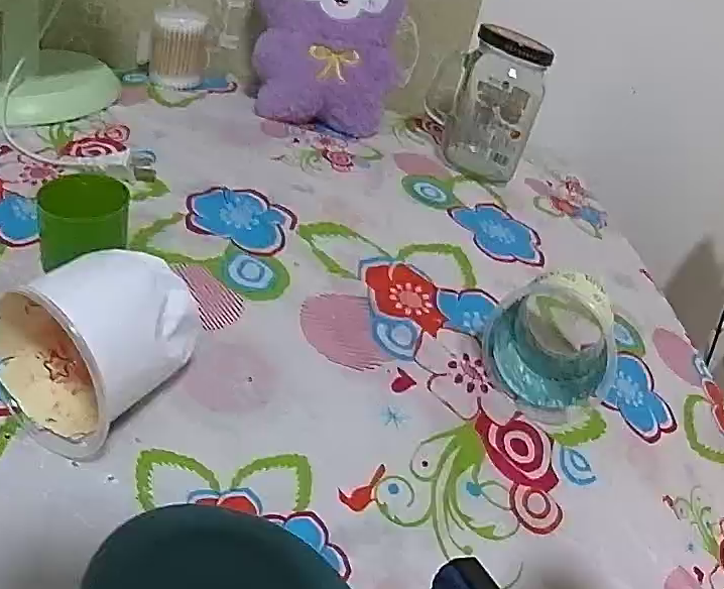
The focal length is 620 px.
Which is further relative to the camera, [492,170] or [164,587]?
[492,170]

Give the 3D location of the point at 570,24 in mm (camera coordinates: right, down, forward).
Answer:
(260, -314, 652)

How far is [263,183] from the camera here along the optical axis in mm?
467

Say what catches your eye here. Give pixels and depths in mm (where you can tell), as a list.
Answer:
- green cup [84,220]
- white tub [92,341]: 205 mm

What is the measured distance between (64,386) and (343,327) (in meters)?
0.16

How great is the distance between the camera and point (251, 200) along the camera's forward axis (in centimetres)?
44.0

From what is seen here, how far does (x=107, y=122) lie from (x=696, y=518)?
0.54m

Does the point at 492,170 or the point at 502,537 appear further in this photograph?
the point at 492,170

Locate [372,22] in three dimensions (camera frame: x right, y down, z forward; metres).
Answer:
(0.023, -0.251, 0.540)

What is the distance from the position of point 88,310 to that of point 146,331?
0.03 m

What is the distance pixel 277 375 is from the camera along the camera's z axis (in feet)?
1.01

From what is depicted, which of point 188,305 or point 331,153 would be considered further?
point 331,153

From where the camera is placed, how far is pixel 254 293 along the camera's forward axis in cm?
35.4

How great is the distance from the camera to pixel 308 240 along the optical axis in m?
0.42

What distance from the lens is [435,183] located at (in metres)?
0.56

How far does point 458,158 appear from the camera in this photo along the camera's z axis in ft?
1.93

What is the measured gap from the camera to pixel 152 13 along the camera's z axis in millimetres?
582

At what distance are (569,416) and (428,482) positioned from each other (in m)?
0.12
